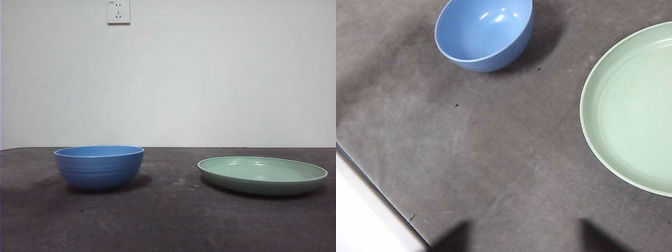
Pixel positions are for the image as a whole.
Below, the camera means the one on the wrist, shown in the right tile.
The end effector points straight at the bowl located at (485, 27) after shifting 2 inches to the left and 3 inches up.
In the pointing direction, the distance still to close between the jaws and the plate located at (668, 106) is 9 inches.
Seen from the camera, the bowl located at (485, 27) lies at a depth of 18 inches.
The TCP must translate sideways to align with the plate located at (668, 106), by 6 inches to the right.
